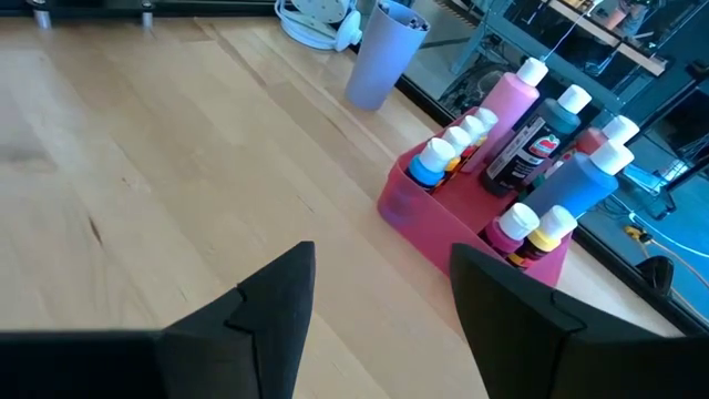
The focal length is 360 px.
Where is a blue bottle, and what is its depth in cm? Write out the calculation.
Position in the image: (582, 183)
Edges: (565, 163), (598, 201)
Apparent size = √((598 − 565)² + (201 − 163)²) = 50 px
Physical size ≈ 4.6 cm
Distance from the camera = focal length × physical size / apparent size = 360 × 4.6 / 50 = 33.1 cm
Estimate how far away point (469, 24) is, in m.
4.226
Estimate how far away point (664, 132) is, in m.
3.007
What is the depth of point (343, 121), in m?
0.484
